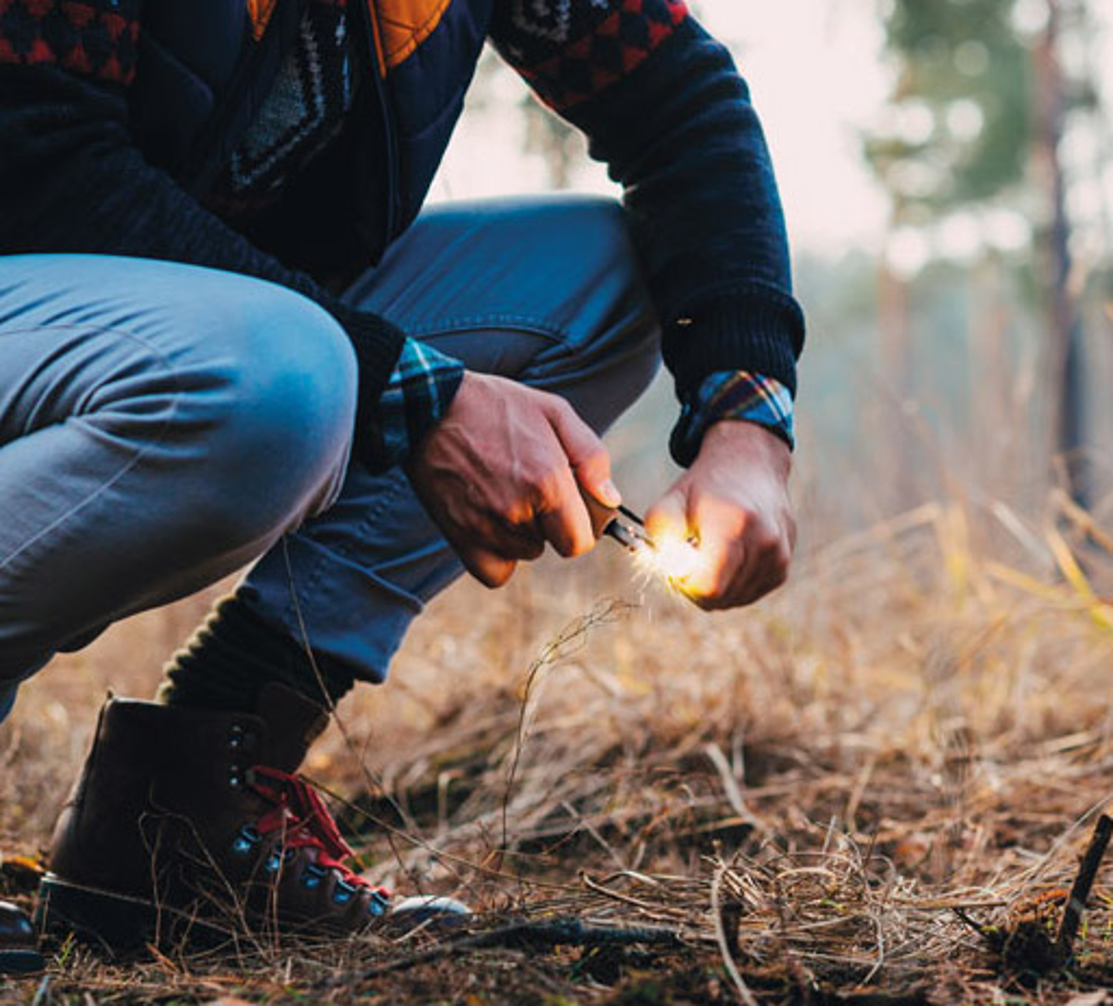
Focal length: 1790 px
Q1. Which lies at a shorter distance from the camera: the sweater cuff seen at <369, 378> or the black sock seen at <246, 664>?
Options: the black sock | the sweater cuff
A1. the sweater cuff

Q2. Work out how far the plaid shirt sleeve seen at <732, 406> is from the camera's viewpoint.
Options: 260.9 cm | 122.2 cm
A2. 122.2 cm

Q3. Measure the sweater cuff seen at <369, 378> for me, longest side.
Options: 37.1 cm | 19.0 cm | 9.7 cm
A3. 9.7 cm

